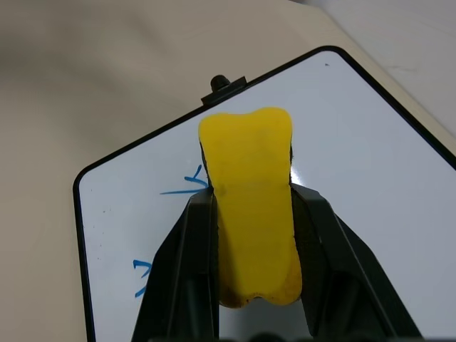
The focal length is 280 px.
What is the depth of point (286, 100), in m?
0.18
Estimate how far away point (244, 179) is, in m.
0.10
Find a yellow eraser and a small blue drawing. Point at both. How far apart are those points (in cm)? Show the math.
Yellow eraser: at (246, 146), depth ≈ 10.0 cm
Small blue drawing: at (194, 179), depth ≈ 17.2 cm
Difference across the image ≈ 3.0 cm
Depth difference = 17.2 - 10.0 = 7.2 cm
Straight-line distance = √(difference across the image² + depth difference²) = √(3.0² + 7.2²) = 7.8 cm
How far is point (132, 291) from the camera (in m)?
0.15
